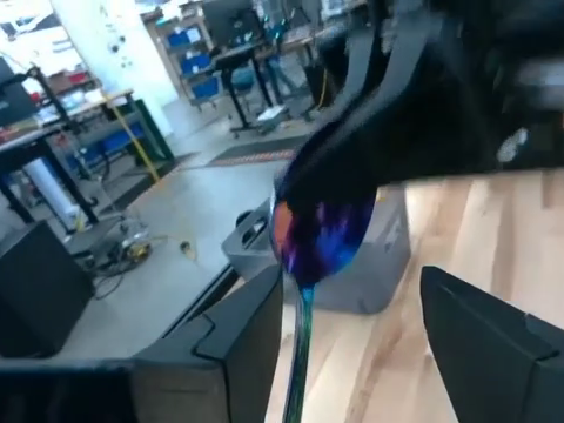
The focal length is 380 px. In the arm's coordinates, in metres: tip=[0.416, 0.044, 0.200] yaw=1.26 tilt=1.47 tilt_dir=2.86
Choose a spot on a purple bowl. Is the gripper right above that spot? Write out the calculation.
Purple bowl: at (321, 229)
Spot straight below the gripper: below the picture
Gap right in the picture ≈ -0.011 m
Gap up in the picture ≈ 0.043 m
Picture right, in the arm's axes = (cos(yaw), sin(yaw)) = (cos(1.26), sin(1.26)) = (0.306, 0.952)
Picture up, in the arm's axes = (-sin(yaw), cos(yaw)) = (-0.952, 0.306)
Move = gap right × picture right + gap up × picture up = -0.011 × (0.306, 0.952) + 0.043 × (-0.952, 0.306) = (-0.044, 0.003) m
Goal = tip + move = (0.416, 0.044) + (-0.044, 0.003) = (0.372, 0.047) m
Length of the move = √((-0.044)² + 0.003²) = 0.044 m
Lined up (within 0.02 m)? 0.044 ≥ 0.02, so no
